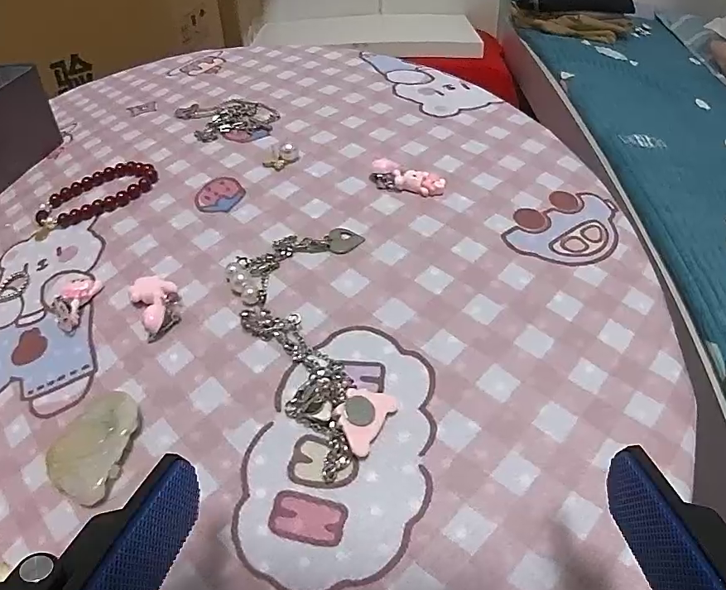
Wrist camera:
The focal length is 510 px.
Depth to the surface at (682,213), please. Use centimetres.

66.5 cm

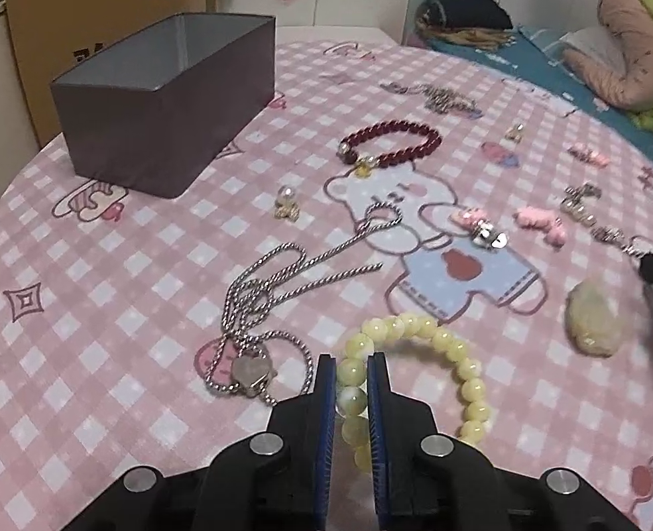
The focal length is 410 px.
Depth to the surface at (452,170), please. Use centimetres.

25.2 cm

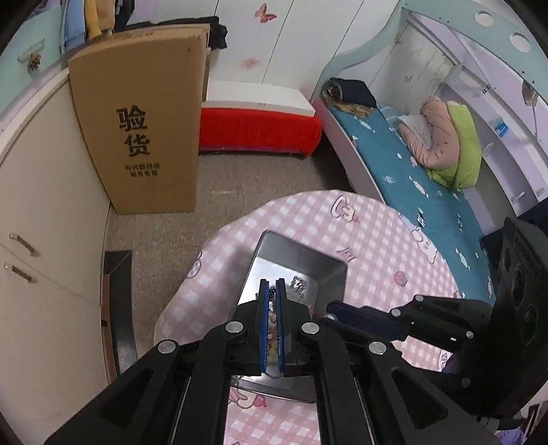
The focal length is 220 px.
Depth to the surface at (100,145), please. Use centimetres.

55.9 cm

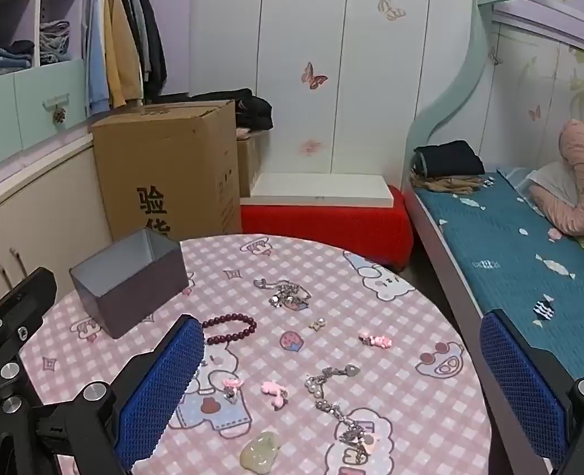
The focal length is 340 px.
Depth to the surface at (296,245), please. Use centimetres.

56.0 cm

